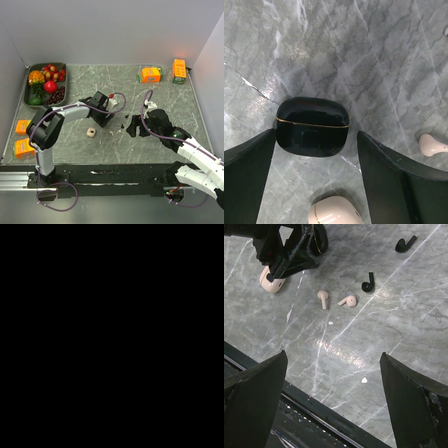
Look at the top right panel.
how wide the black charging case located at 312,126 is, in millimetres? about 52 millimetres
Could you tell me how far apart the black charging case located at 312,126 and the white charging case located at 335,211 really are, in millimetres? about 86 millimetres
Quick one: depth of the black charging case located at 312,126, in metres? about 0.125 metres
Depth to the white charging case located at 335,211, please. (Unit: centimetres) about 15.9 centimetres
